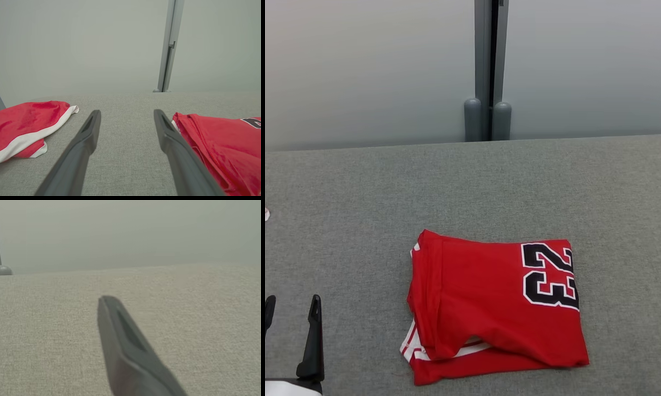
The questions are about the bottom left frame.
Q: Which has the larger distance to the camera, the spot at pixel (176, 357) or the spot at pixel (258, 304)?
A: spot at pixel (258, 304)
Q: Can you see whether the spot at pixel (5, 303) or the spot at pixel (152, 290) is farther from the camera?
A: spot at pixel (152, 290)
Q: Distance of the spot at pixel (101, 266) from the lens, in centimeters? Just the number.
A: 81.7
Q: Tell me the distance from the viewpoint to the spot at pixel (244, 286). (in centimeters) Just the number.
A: 49.3
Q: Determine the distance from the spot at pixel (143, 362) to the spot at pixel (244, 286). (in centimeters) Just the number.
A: 43.0
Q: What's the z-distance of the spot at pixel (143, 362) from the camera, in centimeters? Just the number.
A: 8.7
